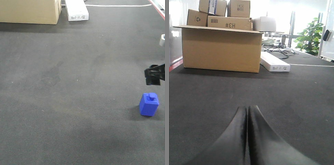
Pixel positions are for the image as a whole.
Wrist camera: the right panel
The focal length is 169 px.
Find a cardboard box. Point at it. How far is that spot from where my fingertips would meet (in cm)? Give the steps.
Where the fingertips would meet: pixel (248, 117), depth ≈ 12.0 cm
Cardboard box: pixel (220, 50), depth ≈ 95.6 cm
Ahead = object depth − fingertip depth = 95.6 − 12.0 = 83.6 cm
Right of the fingertips ≈ -15.7 cm
Down from the fingertips ≈ -16.9 cm
Distance = √(ahead² + right² + down²) = √(83.6² + (-15.7)² + (-16.9)²) = 86.7 cm
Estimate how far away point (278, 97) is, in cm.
67.1
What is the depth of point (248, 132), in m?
0.105
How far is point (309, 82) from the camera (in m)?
0.894
